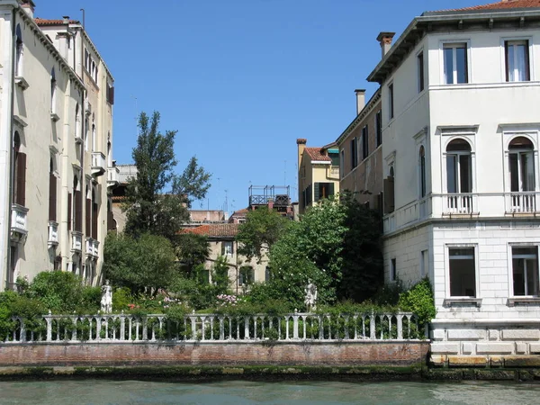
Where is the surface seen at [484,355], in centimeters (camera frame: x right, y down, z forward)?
(559, 400, 2119)

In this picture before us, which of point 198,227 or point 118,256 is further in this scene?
point 198,227

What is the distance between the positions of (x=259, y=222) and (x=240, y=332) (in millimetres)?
28612

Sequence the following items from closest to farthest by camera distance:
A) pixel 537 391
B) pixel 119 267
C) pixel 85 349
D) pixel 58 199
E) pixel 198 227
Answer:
pixel 537 391, pixel 85 349, pixel 58 199, pixel 119 267, pixel 198 227

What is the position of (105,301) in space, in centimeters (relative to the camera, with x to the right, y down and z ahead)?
(-484, 293, 2397)

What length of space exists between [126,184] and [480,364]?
27513mm

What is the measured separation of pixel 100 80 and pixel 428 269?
2189 centimetres

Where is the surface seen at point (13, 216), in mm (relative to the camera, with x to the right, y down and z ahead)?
(-7909, 429, 25031)

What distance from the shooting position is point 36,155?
2778 cm

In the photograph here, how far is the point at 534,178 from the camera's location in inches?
862

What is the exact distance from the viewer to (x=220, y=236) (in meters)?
53.4

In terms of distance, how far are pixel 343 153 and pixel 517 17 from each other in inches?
656

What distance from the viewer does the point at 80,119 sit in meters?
33.7

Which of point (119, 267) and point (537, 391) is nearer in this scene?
point (537, 391)

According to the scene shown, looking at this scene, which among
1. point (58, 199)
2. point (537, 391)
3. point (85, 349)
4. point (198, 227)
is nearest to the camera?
point (537, 391)

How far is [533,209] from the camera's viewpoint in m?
21.7

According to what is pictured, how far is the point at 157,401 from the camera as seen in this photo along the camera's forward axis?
17.9 metres

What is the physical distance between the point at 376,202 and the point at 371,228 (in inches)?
81.6

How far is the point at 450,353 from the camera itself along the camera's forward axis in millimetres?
21422

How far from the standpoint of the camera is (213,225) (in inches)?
2213

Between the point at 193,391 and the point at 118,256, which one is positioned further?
the point at 118,256

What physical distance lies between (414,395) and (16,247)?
44.9ft

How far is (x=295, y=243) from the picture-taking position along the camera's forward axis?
1129 inches
